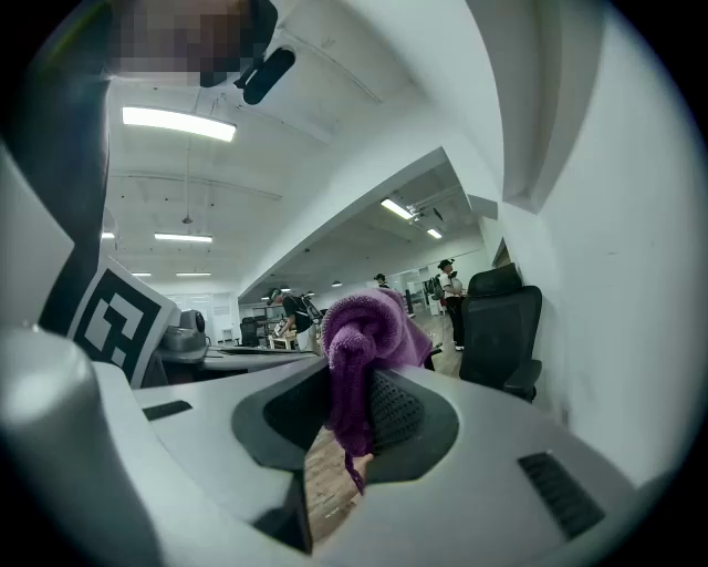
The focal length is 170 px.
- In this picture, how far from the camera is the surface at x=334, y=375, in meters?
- It's 0.090 m away.
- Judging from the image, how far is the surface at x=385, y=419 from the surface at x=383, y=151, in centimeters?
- 190.8 cm
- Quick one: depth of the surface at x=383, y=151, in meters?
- Estimated at 1.405 m.
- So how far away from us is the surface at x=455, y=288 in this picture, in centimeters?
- It's 247.9 cm away.
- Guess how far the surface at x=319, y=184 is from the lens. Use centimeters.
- About 214.9 cm.
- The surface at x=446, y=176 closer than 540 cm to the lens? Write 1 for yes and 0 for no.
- 1
